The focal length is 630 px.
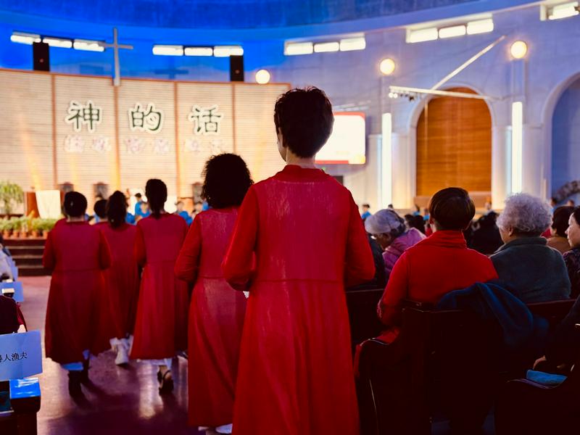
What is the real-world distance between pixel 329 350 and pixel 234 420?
395mm

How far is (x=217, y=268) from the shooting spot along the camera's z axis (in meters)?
3.25

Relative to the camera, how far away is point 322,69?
18000 millimetres

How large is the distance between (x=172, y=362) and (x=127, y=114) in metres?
12.4

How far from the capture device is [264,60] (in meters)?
18.6

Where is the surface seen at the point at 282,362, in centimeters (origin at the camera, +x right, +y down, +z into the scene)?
(-2, 47, 204)

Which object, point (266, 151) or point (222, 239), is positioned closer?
point (222, 239)

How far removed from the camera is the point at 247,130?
689 inches

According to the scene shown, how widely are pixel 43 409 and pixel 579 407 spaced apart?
3.25m

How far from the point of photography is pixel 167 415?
386 centimetres

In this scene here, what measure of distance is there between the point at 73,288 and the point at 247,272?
2.76 metres

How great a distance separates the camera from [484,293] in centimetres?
253

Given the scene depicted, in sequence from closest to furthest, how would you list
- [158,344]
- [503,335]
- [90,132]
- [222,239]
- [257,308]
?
1. [257,308]
2. [503,335]
3. [222,239]
4. [158,344]
5. [90,132]

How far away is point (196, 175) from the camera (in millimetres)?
17188

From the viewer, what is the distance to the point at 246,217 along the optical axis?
203cm

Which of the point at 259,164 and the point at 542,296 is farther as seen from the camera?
the point at 259,164

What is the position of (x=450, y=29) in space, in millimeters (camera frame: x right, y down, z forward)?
(4219, -4943, 16672)

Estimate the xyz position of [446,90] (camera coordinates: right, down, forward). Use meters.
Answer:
(4.15, -3.38, 16.86)

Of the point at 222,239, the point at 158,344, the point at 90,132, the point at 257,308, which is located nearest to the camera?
the point at 257,308

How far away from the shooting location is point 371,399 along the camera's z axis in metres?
2.94

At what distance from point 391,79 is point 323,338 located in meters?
15.8

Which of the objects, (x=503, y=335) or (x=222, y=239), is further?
(x=222, y=239)

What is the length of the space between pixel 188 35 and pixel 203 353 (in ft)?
53.3
